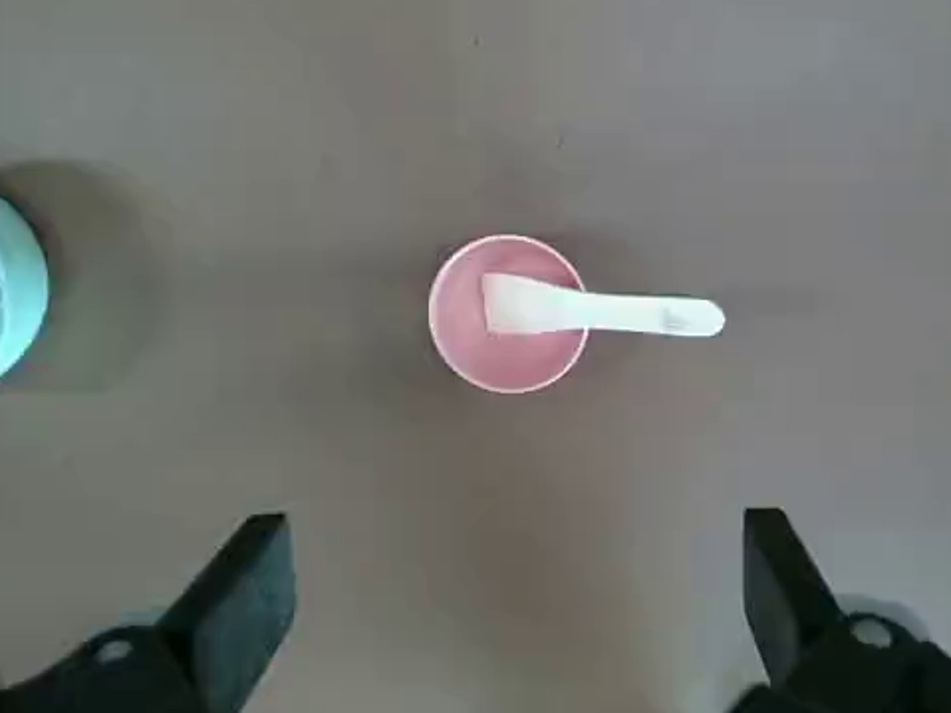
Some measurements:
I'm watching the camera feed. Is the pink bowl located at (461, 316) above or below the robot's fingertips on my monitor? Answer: Above.
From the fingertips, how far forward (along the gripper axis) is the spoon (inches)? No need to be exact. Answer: 15 inches.
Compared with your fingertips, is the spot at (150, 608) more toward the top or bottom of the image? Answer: Bottom.
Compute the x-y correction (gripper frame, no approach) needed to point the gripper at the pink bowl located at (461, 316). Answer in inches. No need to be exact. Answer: Left by 3 inches; down by 2 inches.
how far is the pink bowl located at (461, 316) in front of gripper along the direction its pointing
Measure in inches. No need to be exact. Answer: 17 inches.
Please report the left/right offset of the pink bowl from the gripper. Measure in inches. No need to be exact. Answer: Left by 3 inches.
